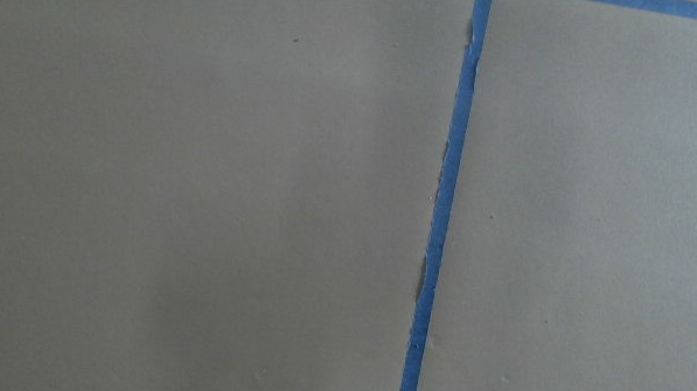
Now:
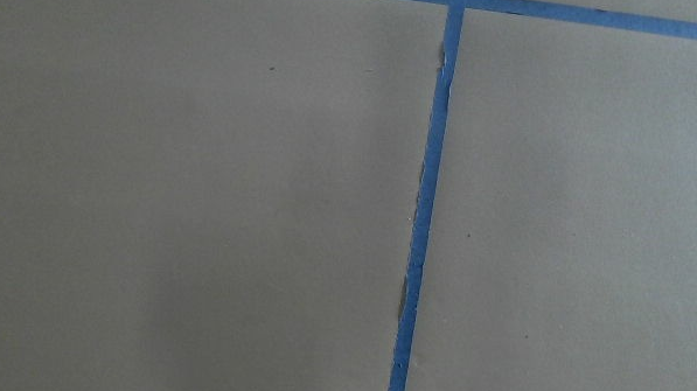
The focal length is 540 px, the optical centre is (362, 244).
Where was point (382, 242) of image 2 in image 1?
[402, 220]
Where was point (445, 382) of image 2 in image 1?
[461, 364]
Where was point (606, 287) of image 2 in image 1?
[629, 274]
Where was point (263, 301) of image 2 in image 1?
[279, 277]
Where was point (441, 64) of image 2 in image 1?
[469, 42]
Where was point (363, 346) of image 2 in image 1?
[380, 325]
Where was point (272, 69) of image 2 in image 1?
[297, 41]
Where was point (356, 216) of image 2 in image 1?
[377, 193]
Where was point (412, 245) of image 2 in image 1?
[433, 225]
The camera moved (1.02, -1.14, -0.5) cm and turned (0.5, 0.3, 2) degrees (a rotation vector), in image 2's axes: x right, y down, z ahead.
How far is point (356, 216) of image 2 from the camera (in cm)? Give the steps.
In image 1: (377, 193)
Lens distortion: small
With the camera's turn undone = (377, 193) rotated by (-0.5, -0.3, -2) degrees = (372, 197)
Parallax in y = 197 - 216 = -19 px
Pixels from centre = 197 - 244 = -47 px
Depth = (focal length × move down - pixels from centre × move ahead) / parallax = (540 × (-1.14) - (-47) × (-0.5)) / (-19) = (-615.6 - 23.5) / (-19) = -639.1 / (-19) = 33.6 cm
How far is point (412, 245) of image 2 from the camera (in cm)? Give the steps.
In image 1: (433, 225)
Lens distortion: small
With the camera's turn undone = (433, 225) rotated by (-0.5, -0.3, -2) degrees = (429, 227)
Parallax in y = 227 - 245 = -18 px
Pixels from centre = 227 - 244 = -17 px
Depth = (focal length × move down - pixels from centre × move ahead) / parallax = (540 × (-1.14) - (-17) × (-0.5)) / (-18) = (-615.6 - 8.5) / (-18) = -624.1 / (-18) = 34.7 cm
